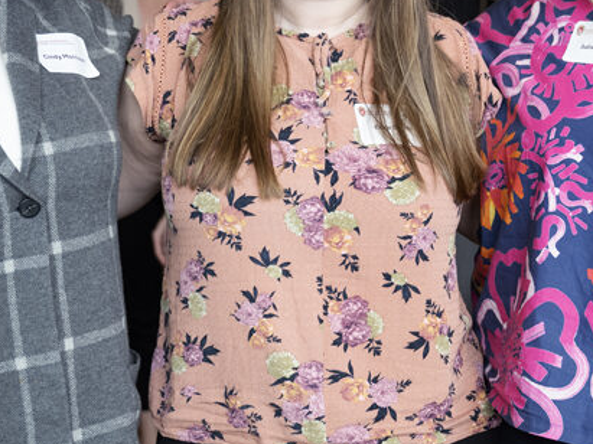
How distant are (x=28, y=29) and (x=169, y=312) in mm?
460

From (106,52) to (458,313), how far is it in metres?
0.67

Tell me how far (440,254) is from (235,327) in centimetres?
33

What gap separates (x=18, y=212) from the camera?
140 centimetres

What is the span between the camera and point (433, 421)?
1.58m

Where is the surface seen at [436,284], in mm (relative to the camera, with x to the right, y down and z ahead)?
(207, 93, 1585)

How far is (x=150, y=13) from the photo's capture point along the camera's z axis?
394 centimetres

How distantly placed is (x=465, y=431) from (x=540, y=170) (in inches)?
16.4

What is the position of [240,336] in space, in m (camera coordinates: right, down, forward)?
(-0.08, 0.16, 1.52)

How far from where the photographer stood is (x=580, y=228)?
5.25 ft

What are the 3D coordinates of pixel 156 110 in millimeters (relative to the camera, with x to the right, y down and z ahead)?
(-216, -173, 1651)

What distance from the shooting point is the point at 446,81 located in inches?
65.3

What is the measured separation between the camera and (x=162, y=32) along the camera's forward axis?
169cm

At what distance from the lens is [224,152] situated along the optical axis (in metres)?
1.54

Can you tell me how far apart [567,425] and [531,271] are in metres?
0.24

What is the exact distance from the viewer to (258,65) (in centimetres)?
159

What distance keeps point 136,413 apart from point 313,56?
0.59 m

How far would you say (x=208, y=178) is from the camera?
1.54 m
